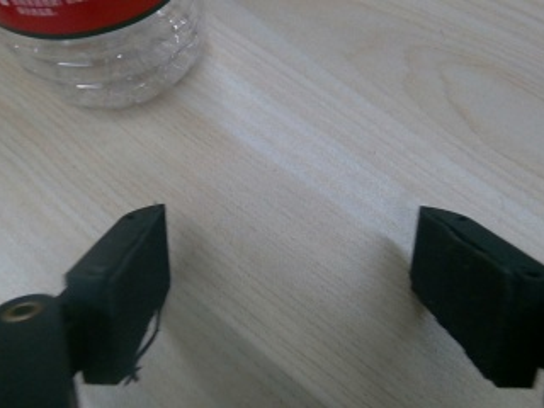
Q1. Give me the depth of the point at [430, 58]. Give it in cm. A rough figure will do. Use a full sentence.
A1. In this image, the depth of the point at [430, 58] is roughly 14 centimeters.

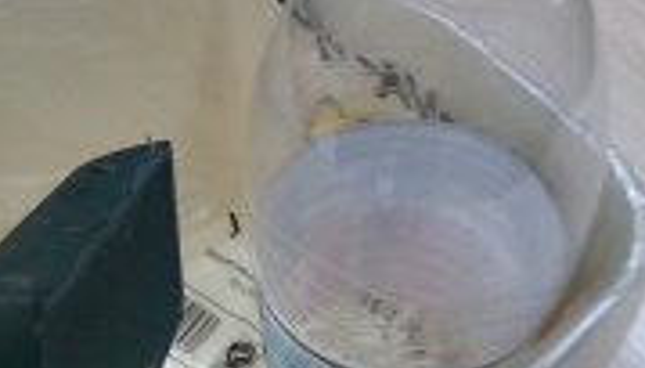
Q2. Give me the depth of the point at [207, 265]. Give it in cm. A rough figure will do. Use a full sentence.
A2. In this image, the depth of the point at [207, 265] is roughly 30 centimeters.

